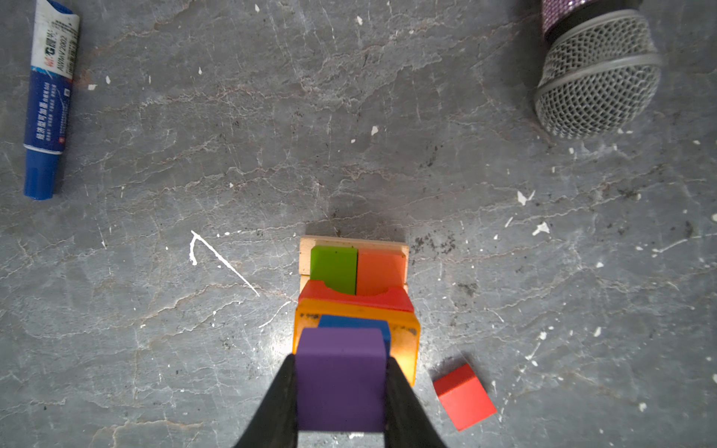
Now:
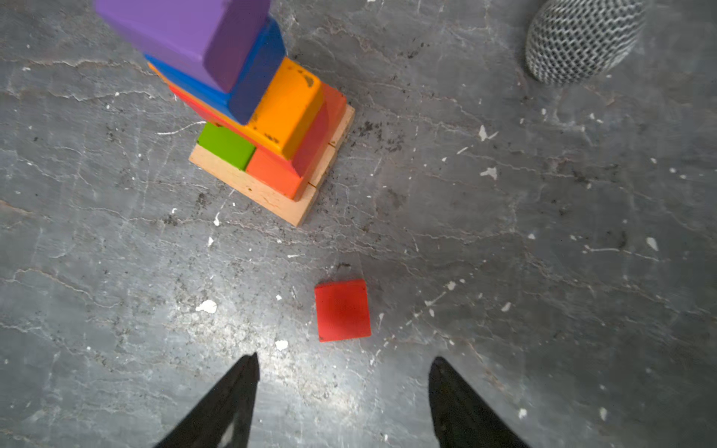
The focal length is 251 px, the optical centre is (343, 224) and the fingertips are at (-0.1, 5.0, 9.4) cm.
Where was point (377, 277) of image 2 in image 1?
[478, 356]
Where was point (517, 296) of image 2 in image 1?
[604, 319]
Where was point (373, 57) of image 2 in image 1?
[398, 181]
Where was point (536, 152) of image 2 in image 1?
[577, 191]
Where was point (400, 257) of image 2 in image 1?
[490, 333]
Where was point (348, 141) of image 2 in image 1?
[408, 261]
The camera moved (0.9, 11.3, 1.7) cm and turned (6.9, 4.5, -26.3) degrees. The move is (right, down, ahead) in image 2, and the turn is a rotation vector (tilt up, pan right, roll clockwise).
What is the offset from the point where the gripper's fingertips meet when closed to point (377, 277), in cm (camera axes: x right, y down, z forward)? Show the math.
In image 1: (478, 356)
Lens distortion: small
With the camera's turn undone = (478, 356) rotated by (-6.9, -4.5, 26.3) degrees = (382, 438)
Disparity in y = 438 − 277 = 161 px
Pixels from centre = 438 − 224 = 214 px
Depth = (focal length × move down − pixels from centre × move ahead) ÷ disparity = (251 × 11.3 − 214 × 1.7) ÷ 161 = (2836.3 − 363.8) ÷ 161 = 2472.5 ÷ 161 = 15.4 cm
Right of the camera ≈ 2.1 cm
Down from the camera ≈ 3.1 cm
From the fingertips = (right, down, depth) − fingertips = (2.1, 3.1, 15.4) − (-0.1, 5.0, 9.4) = (2.2, -1.9, 6.0) cm
Is that point where the fingertips would close? no
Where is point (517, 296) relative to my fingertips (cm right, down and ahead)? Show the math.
In image 1: (604, 319)
Lens distortion: small
With the camera's turn undone = (604, 319) rotated by (-6.9, -4.5, 26.3) degrees = (511, 452)
Disparity in y = 452 − 296 = 156 px
Pixels from centre = 452 − 224 = 228 px
Depth = (focal length × move down − pixels from centre × move ahead) ÷ disparity = (251 × 11.3 − 228 × 1.7) ÷ 156 = (2836.3 − 387.6) ÷ 156 = 2448.7 ÷ 156 = 15.7 cm
Right of the camera ≈ 10.9 cm
Down from the camera ≈ 4.3 cm
From the fingertips = (right, down, depth) − fingertips = (10.9, 4.3, 15.7) − (-0.1, 5.0, 9.4) = (11.0, -0.7, 6.3) cm
Is that point where the fingertips would close? no
